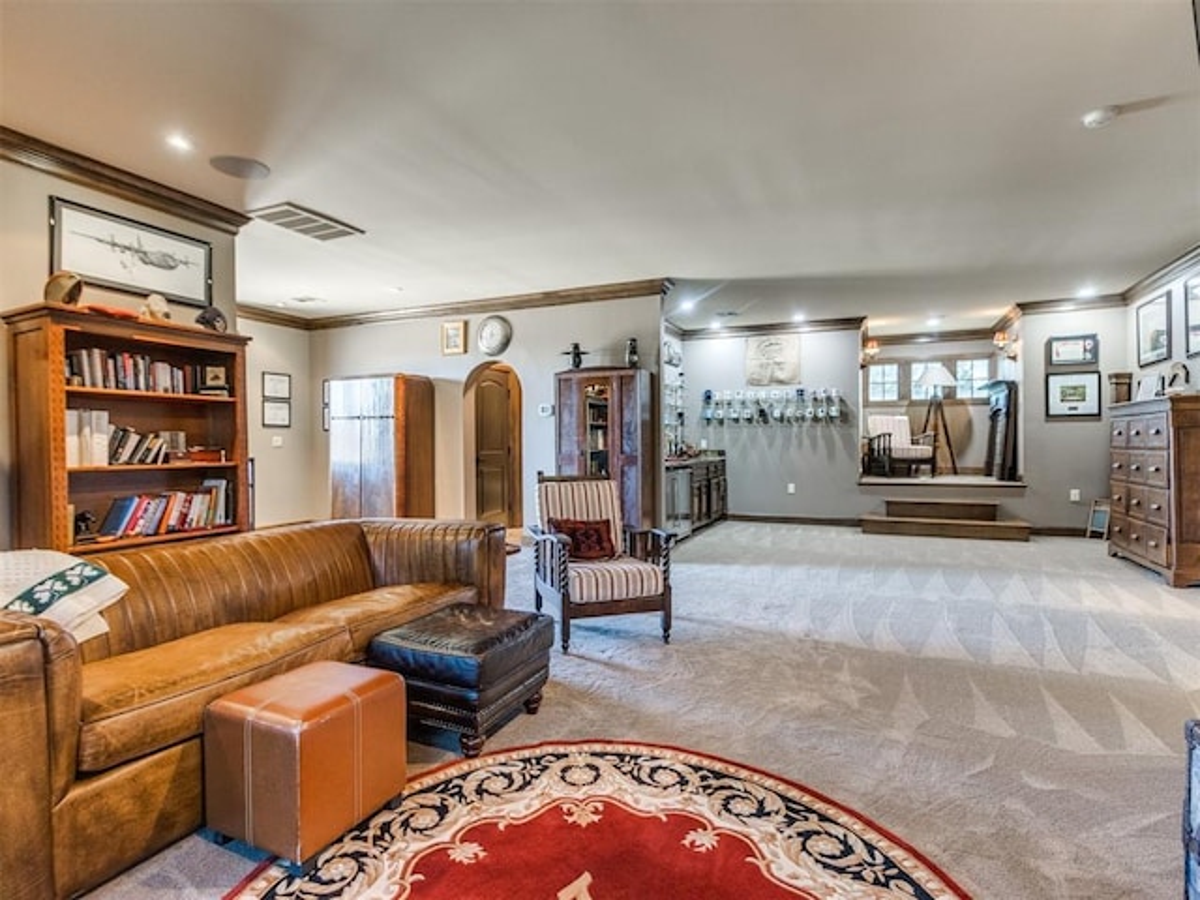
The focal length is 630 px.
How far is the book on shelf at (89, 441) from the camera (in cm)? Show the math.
Edge pixels: (89, 409), (89, 466)
Real size ≈ 28.9 cm
Size in pixels = 466 − 409 = 57 px
Depth = focal length × real size ÷ size in pixels = 630 × 28.9 ÷ 57 = 319.4 cm
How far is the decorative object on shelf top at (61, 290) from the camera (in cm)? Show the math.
Edge pixels: (44, 288), (83, 288)
Real size ≈ 19.3 cm
Size in pixels = 83 − 44 = 39 px
Depth = focal length × real size ÷ size in pixels = 630 × 19.3 ÷ 39 = 311.8 cm
